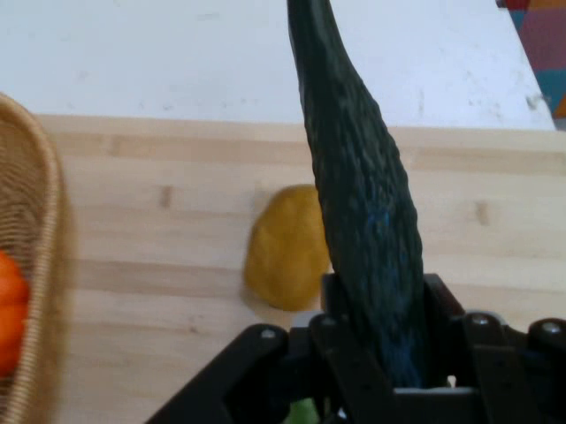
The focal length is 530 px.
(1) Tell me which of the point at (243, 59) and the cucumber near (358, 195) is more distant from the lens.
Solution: I think the point at (243, 59).
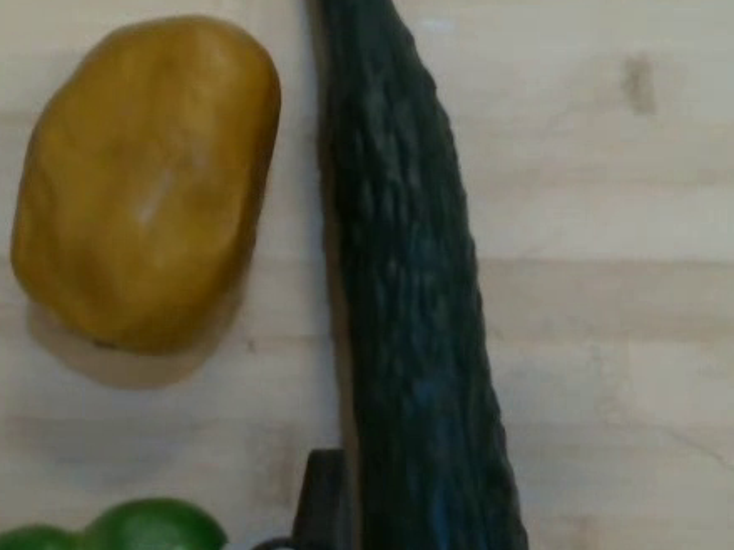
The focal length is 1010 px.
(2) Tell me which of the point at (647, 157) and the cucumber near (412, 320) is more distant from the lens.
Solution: I think the point at (647, 157).
